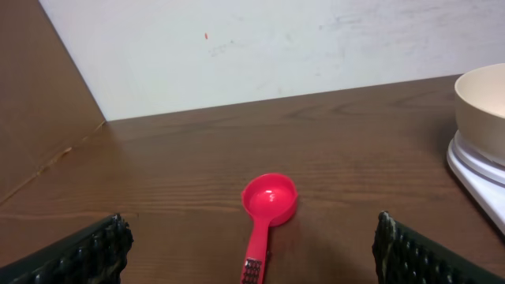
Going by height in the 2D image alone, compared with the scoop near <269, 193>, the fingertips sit lower.
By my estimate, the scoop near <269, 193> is 330 mm from the camera.
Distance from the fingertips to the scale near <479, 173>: 296 mm.
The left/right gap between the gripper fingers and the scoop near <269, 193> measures 19 mm to the right.
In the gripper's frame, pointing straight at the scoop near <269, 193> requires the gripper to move down.
